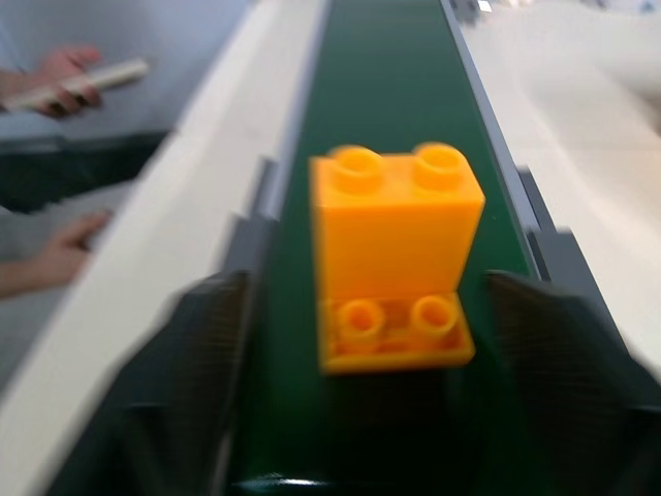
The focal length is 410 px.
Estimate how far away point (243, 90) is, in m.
0.35
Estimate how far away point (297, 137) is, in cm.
15.8
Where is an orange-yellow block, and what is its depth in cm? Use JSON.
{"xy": [395, 253], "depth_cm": 8.3}
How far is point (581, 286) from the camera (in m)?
0.11
